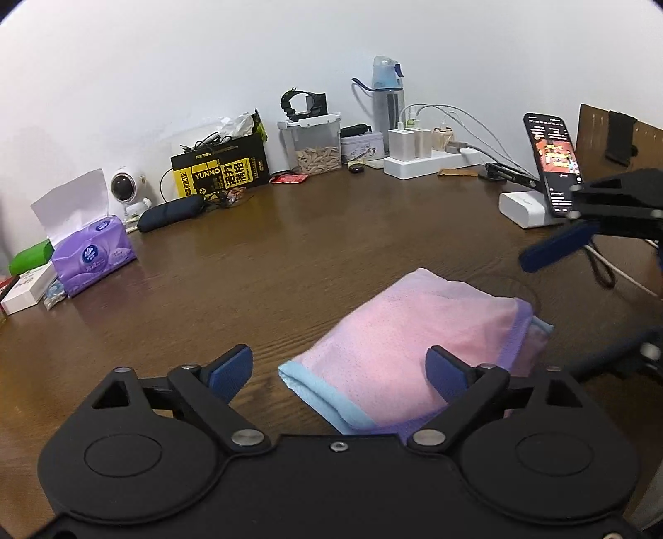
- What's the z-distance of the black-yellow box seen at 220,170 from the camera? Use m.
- Approx. 0.566 metres
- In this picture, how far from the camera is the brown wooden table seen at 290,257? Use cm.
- Approx. 35.0 centimetres
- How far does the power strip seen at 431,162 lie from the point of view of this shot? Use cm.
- Approx. 55.2 centimetres
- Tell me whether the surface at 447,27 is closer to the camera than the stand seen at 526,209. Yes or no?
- No
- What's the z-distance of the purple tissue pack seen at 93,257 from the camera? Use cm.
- Approx. 34.8 centimetres
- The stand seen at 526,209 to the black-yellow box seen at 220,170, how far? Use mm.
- Approx. 544 millimetres
